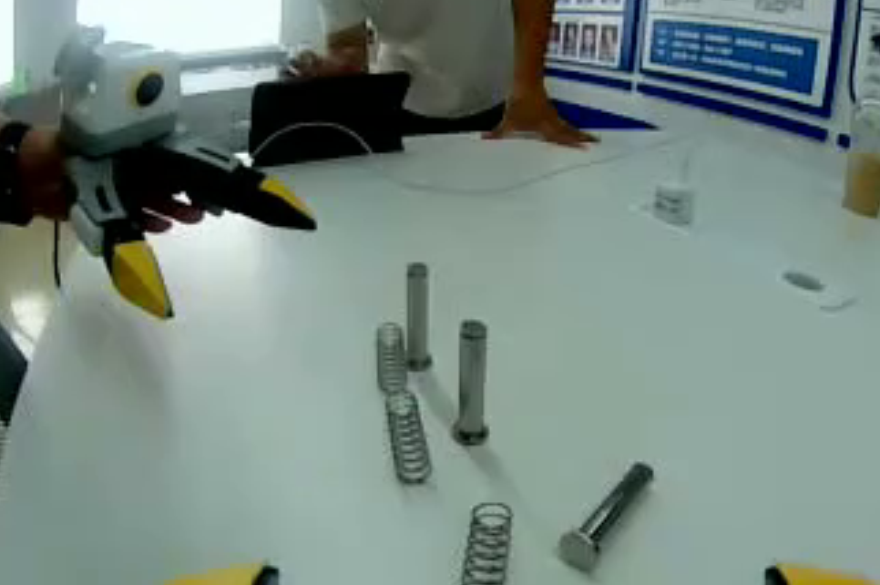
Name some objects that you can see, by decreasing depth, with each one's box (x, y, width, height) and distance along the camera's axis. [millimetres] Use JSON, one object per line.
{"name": "black laptop", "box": [249, 71, 161, 96], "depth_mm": 720}
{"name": "metal pin", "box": [404, 262, 28, 110], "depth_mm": 309}
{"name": "metal spring", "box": [377, 323, 30, 73], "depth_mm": 307}
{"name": "metal pin", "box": [454, 320, 35, 126], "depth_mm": 261}
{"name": "metal spring", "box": [385, 391, 47, 93], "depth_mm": 246}
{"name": "metal pin", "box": [558, 462, 95, 109], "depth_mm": 197}

